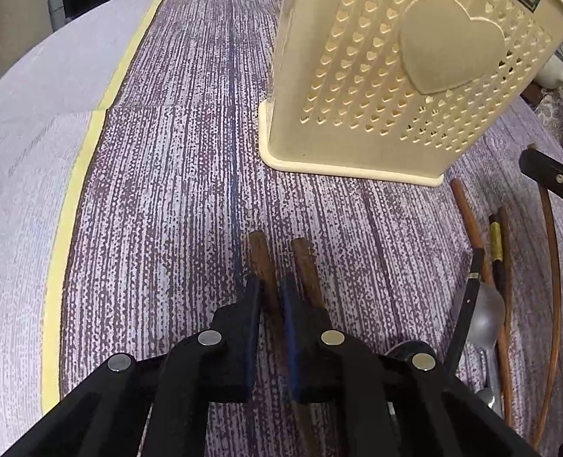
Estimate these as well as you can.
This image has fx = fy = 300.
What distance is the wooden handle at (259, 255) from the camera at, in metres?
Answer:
0.135 m.
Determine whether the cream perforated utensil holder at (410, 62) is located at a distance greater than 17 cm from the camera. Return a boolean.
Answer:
False
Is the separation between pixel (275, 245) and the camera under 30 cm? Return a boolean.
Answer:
True
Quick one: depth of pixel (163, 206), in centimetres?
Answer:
13.9 cm.
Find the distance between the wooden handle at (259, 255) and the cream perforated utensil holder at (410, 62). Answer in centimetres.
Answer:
10.9 cm.
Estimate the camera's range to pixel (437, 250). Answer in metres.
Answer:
0.162 m.
